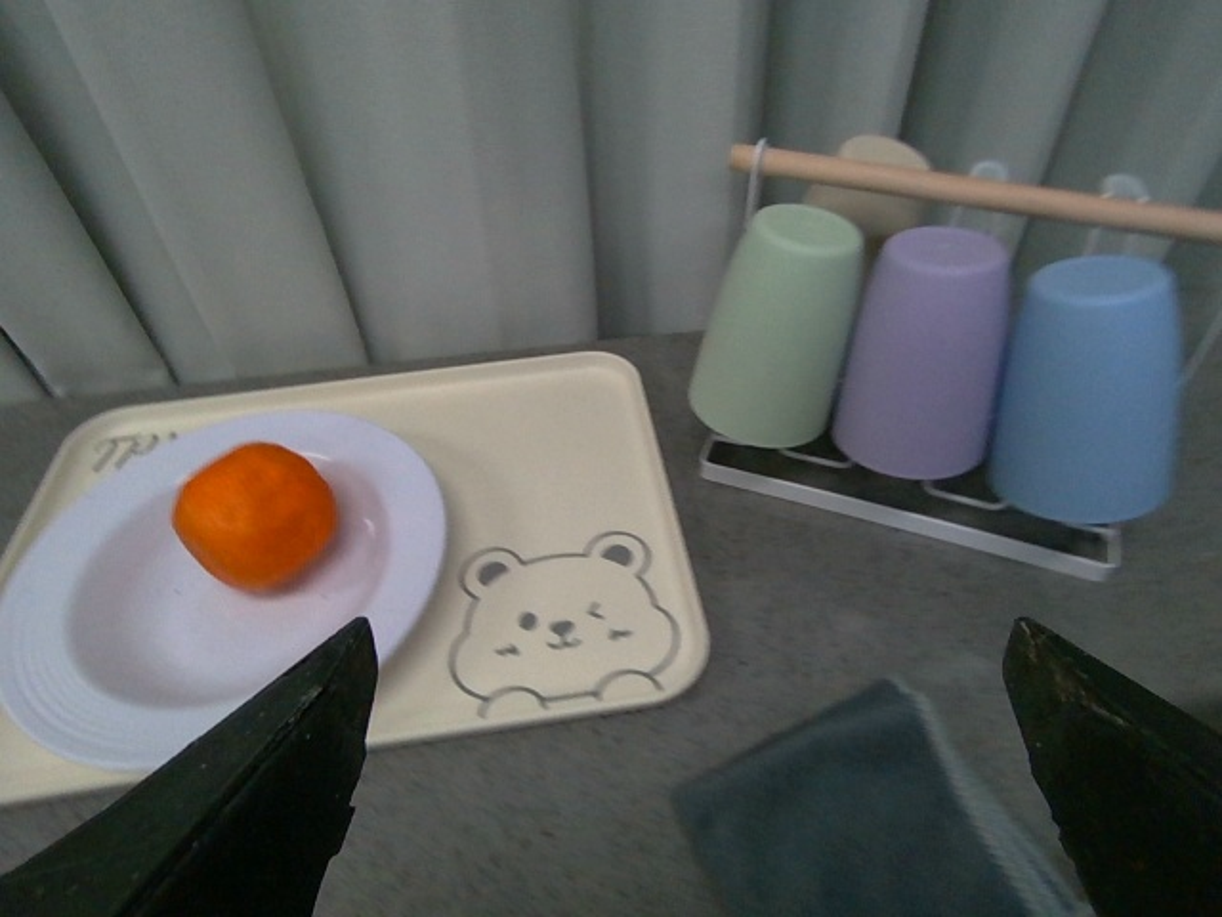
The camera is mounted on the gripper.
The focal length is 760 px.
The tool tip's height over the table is 9.7 in.
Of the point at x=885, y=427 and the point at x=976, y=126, the point at x=885, y=427 is lower.
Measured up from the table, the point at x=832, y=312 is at 5.2 in.
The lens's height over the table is 13.1 in.
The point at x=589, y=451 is 0.0 in above the table.
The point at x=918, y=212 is 6.0 in above the table.
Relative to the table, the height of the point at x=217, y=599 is 0.0 in.
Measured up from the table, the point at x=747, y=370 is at 3.9 in.
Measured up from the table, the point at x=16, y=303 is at 3.5 in.
